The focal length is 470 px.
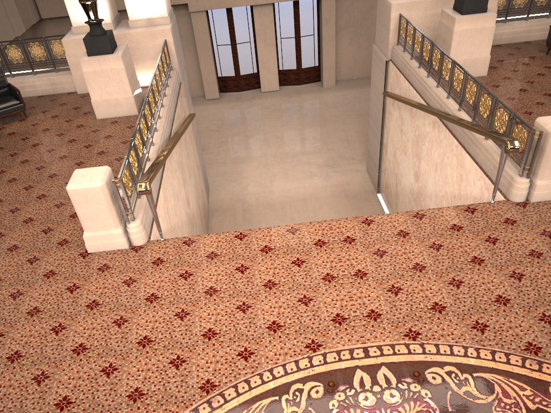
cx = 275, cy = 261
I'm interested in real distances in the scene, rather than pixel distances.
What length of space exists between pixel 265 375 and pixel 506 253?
2658 millimetres

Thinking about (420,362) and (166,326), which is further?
(166,326)

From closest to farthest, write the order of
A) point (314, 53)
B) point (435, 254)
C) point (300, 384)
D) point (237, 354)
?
point (300, 384) < point (237, 354) < point (435, 254) < point (314, 53)

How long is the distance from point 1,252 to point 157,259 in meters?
1.86

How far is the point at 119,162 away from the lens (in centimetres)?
671

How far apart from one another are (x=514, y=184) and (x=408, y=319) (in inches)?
88.6

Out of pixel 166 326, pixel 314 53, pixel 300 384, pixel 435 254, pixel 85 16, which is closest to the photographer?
pixel 300 384

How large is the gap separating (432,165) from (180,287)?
4701mm

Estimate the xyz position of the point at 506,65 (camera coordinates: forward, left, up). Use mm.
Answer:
(8299, -4046, 3416)

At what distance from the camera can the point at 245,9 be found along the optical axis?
14792mm

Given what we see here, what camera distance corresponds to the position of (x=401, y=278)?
446 cm

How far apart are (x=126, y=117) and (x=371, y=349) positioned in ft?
19.9

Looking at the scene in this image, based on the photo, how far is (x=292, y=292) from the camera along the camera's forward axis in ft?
14.6

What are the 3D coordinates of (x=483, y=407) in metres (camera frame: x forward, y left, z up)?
(3.40, -1.49, -1.05)

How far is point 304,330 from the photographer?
4069 mm

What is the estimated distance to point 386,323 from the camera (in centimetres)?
406

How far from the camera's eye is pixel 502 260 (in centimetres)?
454

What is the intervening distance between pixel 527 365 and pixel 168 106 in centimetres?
626

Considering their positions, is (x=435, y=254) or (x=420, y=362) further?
(x=435, y=254)

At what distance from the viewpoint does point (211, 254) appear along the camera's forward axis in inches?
196

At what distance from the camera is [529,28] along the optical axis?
9033 mm

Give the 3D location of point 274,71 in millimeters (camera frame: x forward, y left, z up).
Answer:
(15745, 45, 6284)
